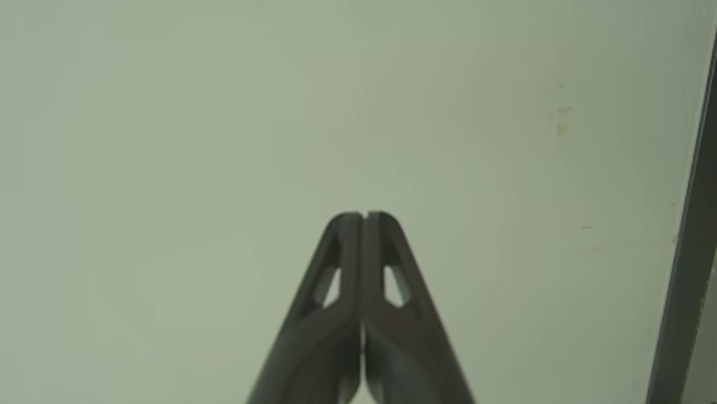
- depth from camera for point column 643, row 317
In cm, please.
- roughly 75.2 centimetres
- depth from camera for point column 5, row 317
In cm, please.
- roughly 64.7 centimetres
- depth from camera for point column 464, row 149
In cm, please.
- roughly 63.3 centimetres
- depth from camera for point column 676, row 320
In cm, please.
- roughly 75.5 centimetres
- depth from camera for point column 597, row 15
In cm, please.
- roughly 59.0 centimetres
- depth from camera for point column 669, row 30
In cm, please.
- roughly 60.4 centimetres
